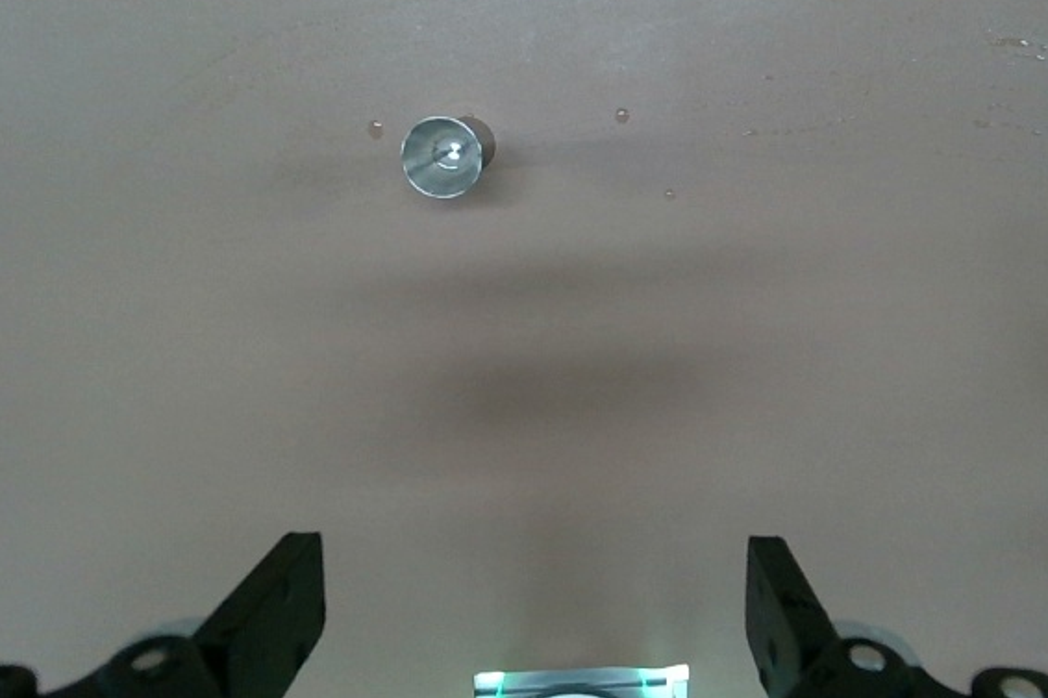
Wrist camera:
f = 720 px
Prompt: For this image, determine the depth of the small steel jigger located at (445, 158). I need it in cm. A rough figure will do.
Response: about 43 centimetres

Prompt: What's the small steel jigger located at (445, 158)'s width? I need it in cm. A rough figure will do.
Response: about 5 centimetres

